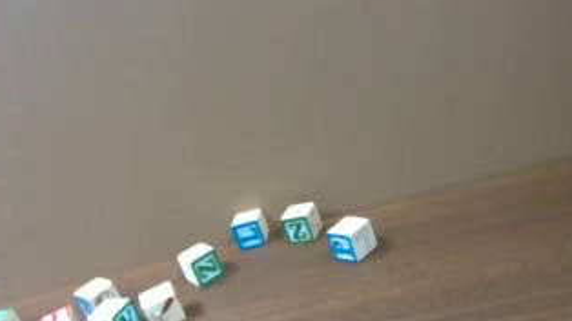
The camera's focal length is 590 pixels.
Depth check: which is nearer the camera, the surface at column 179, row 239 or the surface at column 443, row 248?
surface at column 443, row 248
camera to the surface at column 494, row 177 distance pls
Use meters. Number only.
0.589
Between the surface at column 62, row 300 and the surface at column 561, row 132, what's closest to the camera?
surface at column 561, row 132
